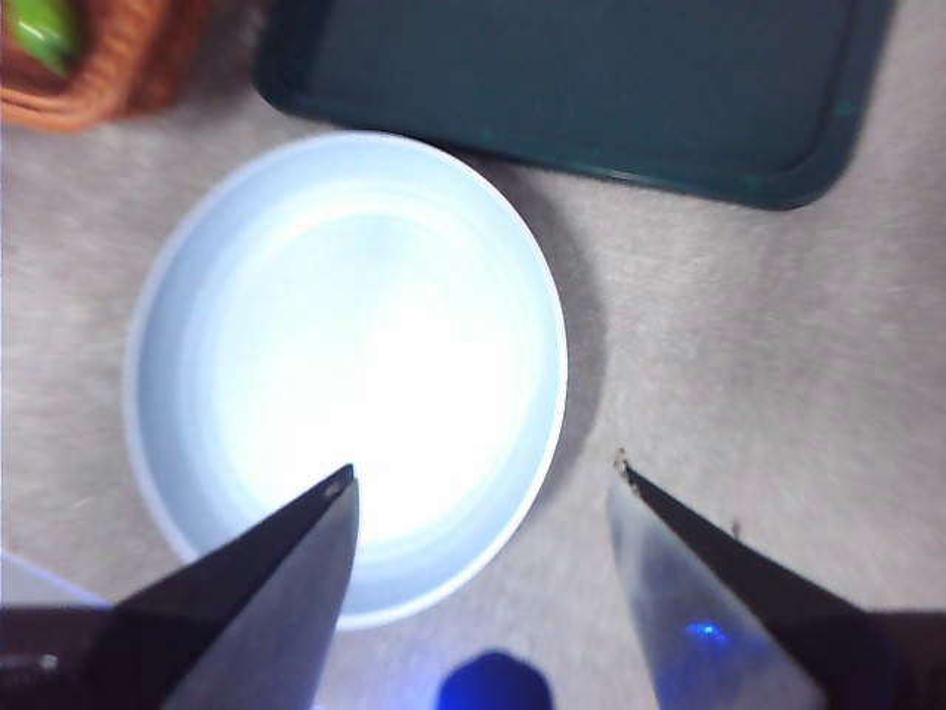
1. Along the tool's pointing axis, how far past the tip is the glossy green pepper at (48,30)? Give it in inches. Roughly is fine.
10 inches
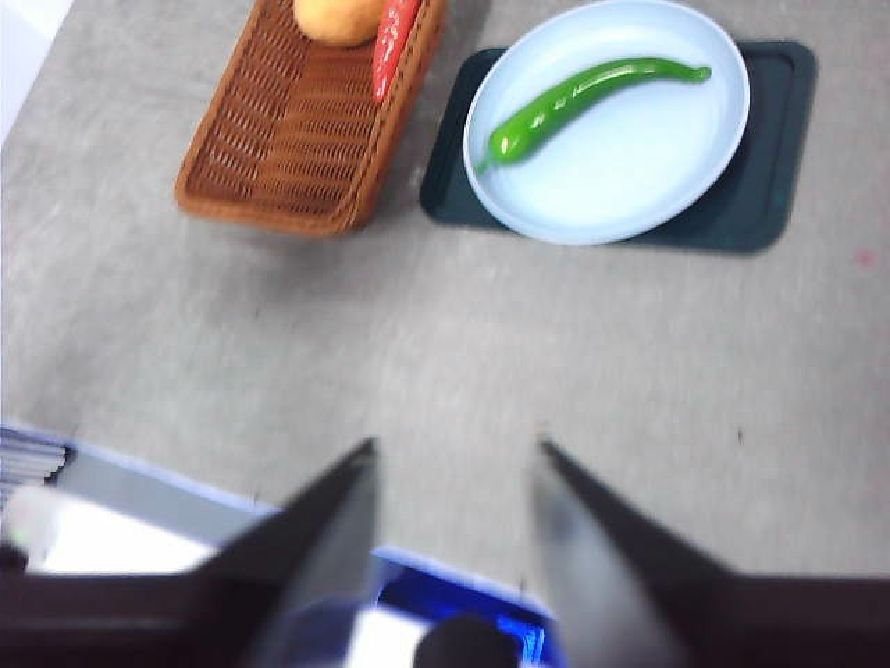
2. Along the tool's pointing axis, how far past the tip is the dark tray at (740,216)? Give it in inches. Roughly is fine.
12 inches
